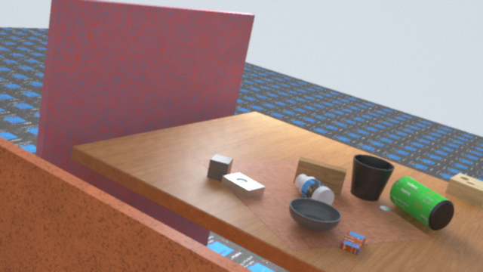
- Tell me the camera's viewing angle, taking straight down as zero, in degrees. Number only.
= 73
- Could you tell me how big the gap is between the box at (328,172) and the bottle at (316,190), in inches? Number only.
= 1.1
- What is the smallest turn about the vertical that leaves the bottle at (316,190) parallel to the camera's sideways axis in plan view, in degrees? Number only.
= 63
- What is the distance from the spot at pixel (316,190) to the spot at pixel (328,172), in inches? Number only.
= 4.2
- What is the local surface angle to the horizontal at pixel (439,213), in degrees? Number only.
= 90
